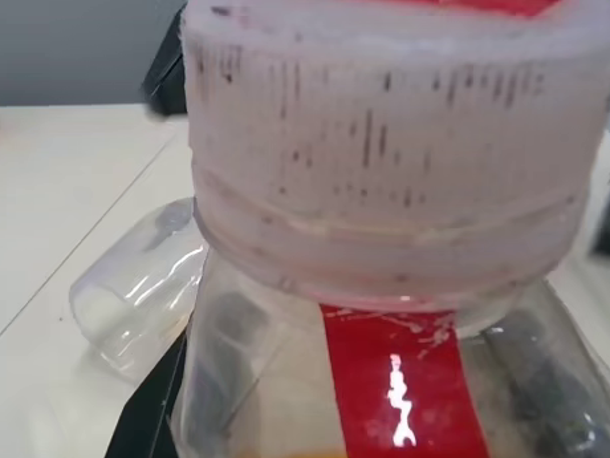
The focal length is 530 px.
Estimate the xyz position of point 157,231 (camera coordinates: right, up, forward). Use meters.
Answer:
(-0.073, -0.001, 0.257)

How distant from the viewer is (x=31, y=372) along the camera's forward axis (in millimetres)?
260

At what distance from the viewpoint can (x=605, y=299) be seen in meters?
0.274

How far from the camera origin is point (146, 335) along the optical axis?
0.783 feet

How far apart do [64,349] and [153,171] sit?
0.719 feet

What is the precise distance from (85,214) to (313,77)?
383 millimetres

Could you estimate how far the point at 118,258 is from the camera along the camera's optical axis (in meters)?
0.244

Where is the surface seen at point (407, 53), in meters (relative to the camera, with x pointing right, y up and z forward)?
(0.011, 0.019, 0.058)

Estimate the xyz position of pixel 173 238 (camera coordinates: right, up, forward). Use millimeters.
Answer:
(-64, -5, 254)

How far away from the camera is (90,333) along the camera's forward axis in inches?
9.26

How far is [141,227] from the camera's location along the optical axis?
0.261 meters

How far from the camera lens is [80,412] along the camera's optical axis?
0.776ft

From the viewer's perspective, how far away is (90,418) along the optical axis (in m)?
0.233

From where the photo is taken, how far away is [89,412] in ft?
0.775
